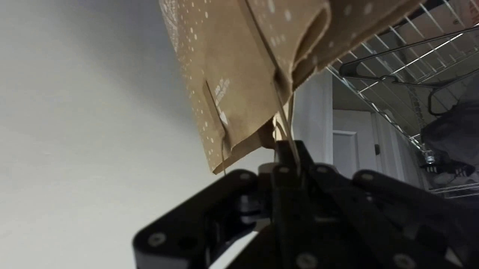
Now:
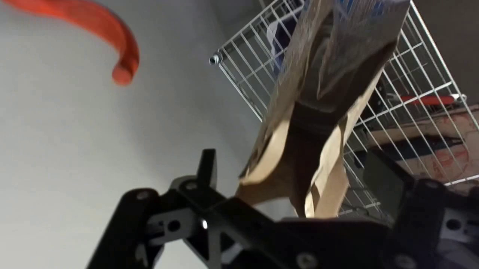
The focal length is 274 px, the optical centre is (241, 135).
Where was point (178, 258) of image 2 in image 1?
[191, 179]
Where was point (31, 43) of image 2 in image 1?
out of view
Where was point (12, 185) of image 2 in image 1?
out of view
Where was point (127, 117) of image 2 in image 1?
[69, 31]
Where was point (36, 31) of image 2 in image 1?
out of view
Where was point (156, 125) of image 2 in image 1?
[114, 36]
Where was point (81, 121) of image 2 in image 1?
[4, 46]
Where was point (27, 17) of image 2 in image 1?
out of view
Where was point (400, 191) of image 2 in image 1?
on the gripper
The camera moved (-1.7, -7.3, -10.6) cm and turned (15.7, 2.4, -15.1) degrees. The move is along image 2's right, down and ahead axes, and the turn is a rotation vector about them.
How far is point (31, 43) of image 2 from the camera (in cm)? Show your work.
In image 1: out of view, so can't triangulate
Depth ≈ 45.4 cm
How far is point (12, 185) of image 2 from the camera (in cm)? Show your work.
In image 1: out of view, so can't triangulate
Depth ≈ 38.9 cm
